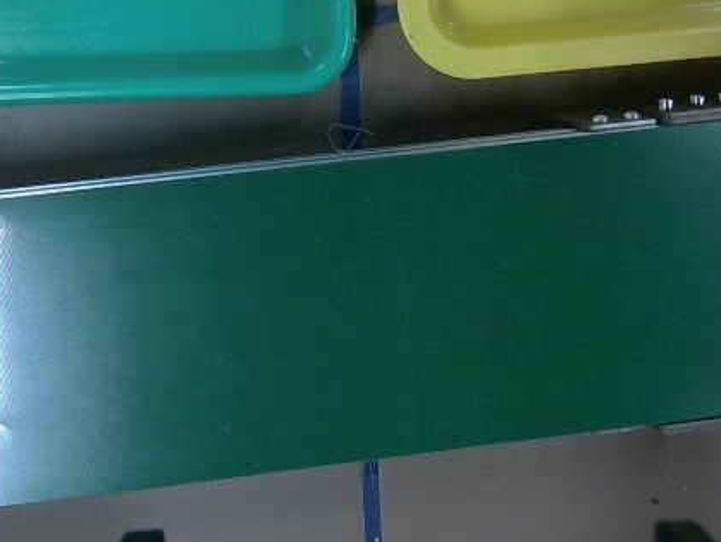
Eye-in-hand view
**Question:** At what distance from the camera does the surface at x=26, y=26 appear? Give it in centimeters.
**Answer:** Around 38.7 cm.

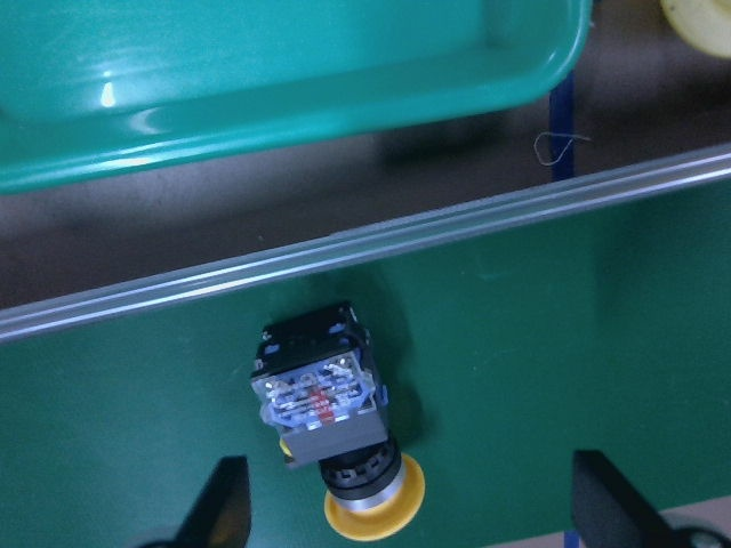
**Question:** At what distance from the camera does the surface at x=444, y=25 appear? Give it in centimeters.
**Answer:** Around 20.7 cm.

